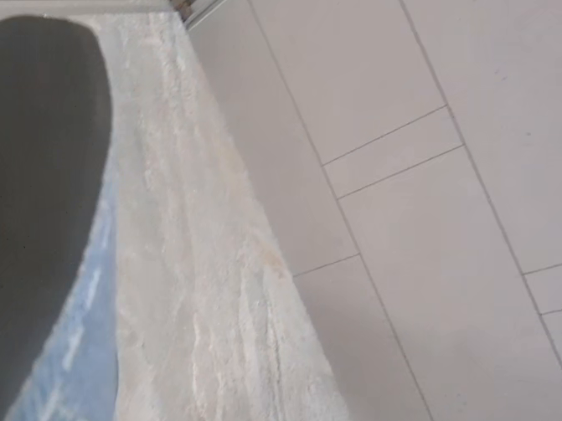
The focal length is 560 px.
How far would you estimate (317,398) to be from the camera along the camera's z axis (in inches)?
22.55

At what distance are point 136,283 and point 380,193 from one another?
0.303 meters

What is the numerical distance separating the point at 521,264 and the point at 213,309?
0.952 feet

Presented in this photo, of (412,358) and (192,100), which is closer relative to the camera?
(192,100)

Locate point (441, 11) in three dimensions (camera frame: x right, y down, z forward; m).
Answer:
(0.127, -0.162, 0.590)

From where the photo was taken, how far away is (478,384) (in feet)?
2.130

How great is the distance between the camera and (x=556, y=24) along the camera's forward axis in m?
0.567

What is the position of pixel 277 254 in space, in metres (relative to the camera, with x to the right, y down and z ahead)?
(-0.008, 0.043, 0.600)

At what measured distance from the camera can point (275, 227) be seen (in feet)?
2.240

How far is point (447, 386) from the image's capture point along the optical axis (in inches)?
25.90

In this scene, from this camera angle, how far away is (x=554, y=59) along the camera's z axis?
1.878ft

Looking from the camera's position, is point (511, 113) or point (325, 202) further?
point (325, 202)

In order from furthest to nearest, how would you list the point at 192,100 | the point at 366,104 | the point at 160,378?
1. the point at 366,104
2. the point at 192,100
3. the point at 160,378

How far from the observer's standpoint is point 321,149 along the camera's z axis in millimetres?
650

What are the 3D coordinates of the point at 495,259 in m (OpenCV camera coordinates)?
(0.183, 0.046, 0.621)

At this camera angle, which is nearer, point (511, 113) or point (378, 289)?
point (511, 113)

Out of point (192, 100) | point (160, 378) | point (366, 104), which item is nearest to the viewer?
point (160, 378)

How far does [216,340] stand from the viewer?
47.7 cm

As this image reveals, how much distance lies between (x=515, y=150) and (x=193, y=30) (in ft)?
1.083

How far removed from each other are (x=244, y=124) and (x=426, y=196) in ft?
0.637

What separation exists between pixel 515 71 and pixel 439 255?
0.164m

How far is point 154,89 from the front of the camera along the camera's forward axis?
0.519 m

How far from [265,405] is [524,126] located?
12.43 inches
